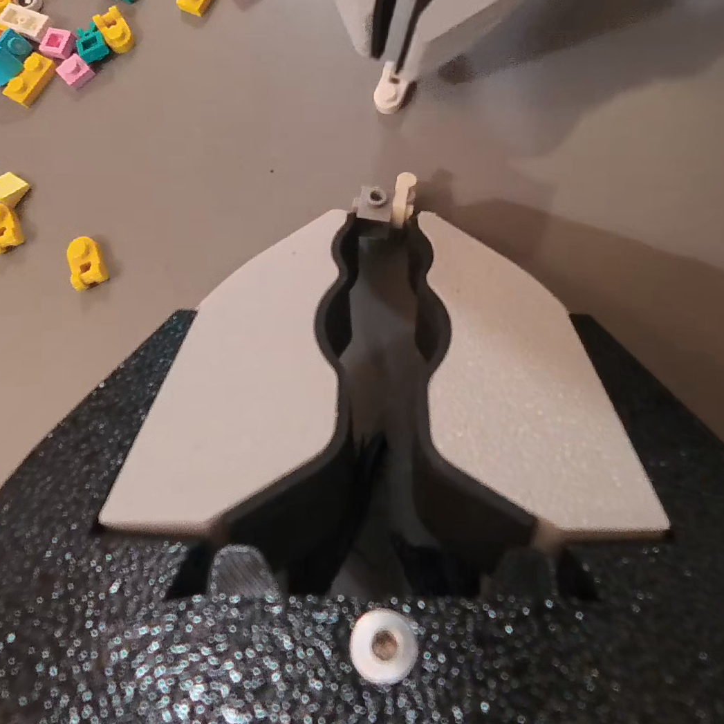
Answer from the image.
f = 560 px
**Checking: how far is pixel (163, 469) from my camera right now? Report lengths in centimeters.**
Looks like 7.3 centimeters.

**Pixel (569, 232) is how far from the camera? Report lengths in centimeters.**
Looks like 13.7 centimeters.

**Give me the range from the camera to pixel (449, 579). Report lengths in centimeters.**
Roughly 13.5 centimeters.

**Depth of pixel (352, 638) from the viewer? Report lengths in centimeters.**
Maybe 5.6 centimeters.

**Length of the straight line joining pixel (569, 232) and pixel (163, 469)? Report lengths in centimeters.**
roughly 11.1 centimeters

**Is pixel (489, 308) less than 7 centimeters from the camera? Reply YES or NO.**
NO

